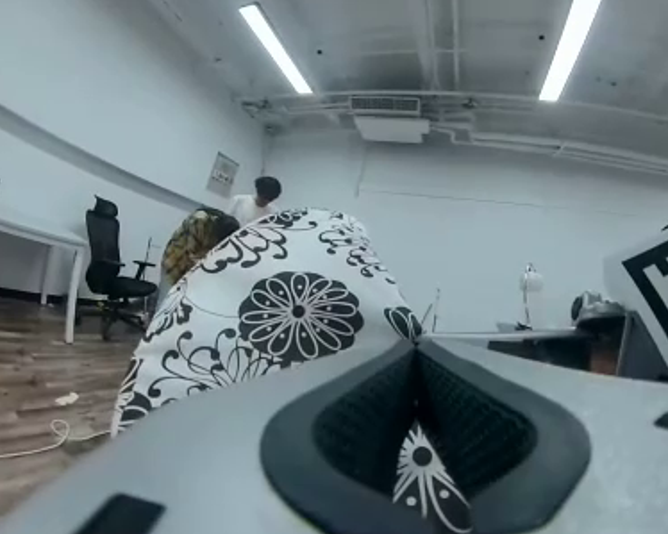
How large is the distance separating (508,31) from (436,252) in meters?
2.756

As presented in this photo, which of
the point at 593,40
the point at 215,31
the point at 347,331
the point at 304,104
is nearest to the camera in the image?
the point at 347,331

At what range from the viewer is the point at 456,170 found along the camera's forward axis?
124.29 inches

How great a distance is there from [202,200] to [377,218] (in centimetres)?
239.3

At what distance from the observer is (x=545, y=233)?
8.667 ft

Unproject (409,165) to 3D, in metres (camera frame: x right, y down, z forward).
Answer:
(1.011, -1.407, 3.433)

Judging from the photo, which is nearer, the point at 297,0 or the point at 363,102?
the point at 297,0

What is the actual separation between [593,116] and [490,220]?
223.1cm

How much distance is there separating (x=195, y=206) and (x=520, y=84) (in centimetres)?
466.0

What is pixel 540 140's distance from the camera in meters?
2.192

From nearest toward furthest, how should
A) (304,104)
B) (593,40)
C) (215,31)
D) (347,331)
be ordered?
(347,331) < (593,40) < (215,31) < (304,104)

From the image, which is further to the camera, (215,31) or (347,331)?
(215,31)

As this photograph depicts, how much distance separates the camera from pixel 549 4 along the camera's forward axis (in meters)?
1.194

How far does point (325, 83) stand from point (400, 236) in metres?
2.410

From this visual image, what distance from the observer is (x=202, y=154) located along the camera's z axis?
11.096 ft

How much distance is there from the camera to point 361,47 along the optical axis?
2474mm

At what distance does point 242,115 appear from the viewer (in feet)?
12.202

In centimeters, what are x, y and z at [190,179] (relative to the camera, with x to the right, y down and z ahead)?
(-189.3, -103.5, 334.7)

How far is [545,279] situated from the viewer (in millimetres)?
2627

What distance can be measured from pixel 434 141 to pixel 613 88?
8.715ft

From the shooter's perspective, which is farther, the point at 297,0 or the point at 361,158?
the point at 361,158

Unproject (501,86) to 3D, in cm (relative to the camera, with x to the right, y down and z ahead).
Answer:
(205.2, -231.3, 248.5)

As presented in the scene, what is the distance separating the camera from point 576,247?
2.462 m
